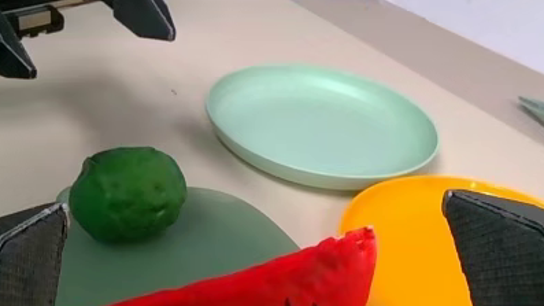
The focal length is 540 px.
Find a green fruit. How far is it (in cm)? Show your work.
Location: (129, 192)
Edges: (68, 198), (185, 192)
Span in the image = sqrt((185 - 68)**2 + (198 - 192)**2) = 117 px
Physical span ~ 6.9 cm
Depth = focal length * physical span / span in the image = 540 * 6.9 / 117 = 31.8 cm
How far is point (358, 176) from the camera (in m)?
0.405
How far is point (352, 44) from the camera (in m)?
0.721
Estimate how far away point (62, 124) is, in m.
0.441
